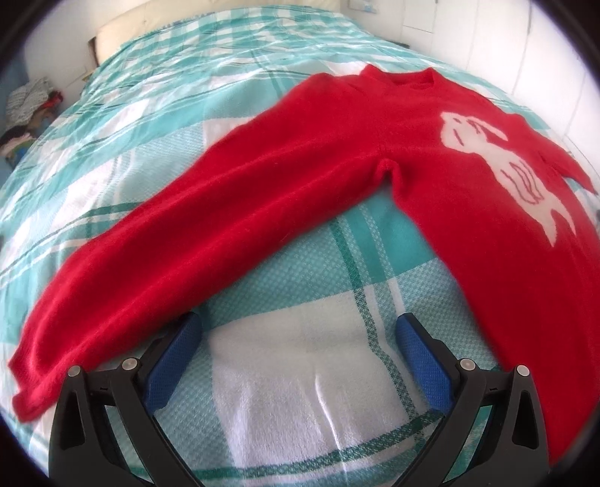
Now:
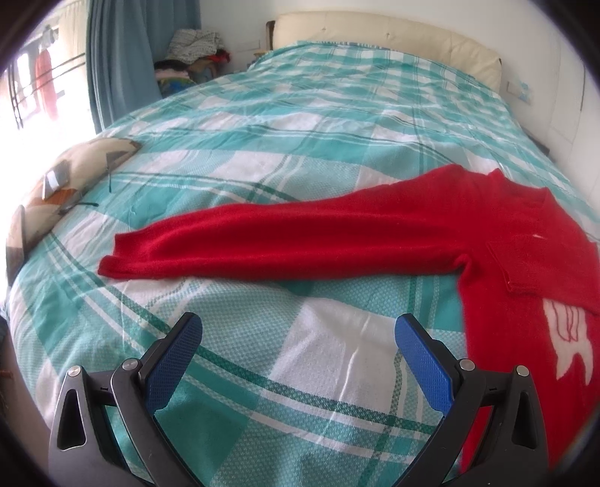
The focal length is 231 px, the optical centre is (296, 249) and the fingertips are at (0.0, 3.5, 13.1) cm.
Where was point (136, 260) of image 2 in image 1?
[33, 385]
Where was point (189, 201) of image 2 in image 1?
[40, 278]
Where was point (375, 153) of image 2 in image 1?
[216, 100]
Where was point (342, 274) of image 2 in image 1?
[237, 271]
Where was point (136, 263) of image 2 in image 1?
[35, 389]
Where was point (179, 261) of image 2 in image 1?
[62, 363]
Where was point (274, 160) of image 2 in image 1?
[105, 172]
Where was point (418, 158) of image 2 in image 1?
[271, 84]
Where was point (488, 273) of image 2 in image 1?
[422, 167]
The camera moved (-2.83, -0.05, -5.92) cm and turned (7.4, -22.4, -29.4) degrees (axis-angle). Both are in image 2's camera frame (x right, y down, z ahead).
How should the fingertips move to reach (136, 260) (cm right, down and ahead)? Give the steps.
Same point in image 1: (33, 385)
Lens distortion: too large to triangulate
Depth by eye ≈ 17.3 cm
Right of the camera ≈ -14.5 cm
Down from the camera ≈ 1.0 cm
Offset = (right, down, depth) - fingertips = (-14.5, 1.0, 17.3) - (0.0, 3.5, 13.1) = (-14.5, -2.5, 4.2) cm
Between the fingers? no
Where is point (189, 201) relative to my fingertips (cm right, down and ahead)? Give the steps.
Same point in image 1: (40, 278)
Lens distortion: too large to triangulate
Depth by eye ≈ 22.4 cm
Right of the camera ≈ -11.4 cm
Down from the camera ≈ -5.1 cm
Offset = (right, down, depth) - fingertips = (-11.4, -5.1, 22.4) - (0.0, 3.5, 13.1) = (-11.4, -8.6, 9.3) cm
Between the fingers? no
